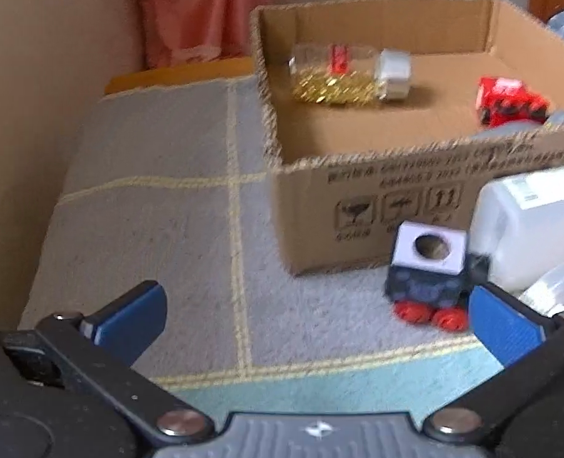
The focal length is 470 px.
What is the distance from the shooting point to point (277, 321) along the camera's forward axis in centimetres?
24.0

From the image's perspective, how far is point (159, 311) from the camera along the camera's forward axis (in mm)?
138

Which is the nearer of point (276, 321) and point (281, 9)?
point (276, 321)

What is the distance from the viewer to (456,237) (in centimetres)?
20.7

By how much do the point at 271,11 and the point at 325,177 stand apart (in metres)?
0.242

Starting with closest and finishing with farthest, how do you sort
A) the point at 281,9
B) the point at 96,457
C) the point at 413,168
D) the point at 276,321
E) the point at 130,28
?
the point at 96,457 < the point at 413,168 < the point at 276,321 < the point at 281,9 < the point at 130,28

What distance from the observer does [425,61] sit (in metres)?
0.414

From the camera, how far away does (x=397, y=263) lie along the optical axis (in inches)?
7.95

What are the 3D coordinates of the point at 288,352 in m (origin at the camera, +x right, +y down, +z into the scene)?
(0.003, 0.062, 0.228)

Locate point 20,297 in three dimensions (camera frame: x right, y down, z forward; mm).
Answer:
(-224, 64, 352)

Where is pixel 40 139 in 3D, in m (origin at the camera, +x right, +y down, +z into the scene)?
(-0.240, -0.082, 0.410)

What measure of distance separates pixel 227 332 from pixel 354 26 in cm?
30.6

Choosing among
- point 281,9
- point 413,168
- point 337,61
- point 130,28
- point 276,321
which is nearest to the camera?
point 413,168

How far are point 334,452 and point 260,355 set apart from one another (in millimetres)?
176

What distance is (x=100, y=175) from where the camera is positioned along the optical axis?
330 millimetres

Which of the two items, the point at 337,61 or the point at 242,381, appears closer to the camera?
the point at 242,381

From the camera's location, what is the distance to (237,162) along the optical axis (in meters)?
0.334

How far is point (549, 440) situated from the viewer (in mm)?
50

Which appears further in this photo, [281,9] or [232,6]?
[232,6]

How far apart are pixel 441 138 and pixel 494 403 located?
27.5 centimetres

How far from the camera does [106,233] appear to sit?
0.946ft

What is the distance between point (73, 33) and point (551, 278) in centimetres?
54.5
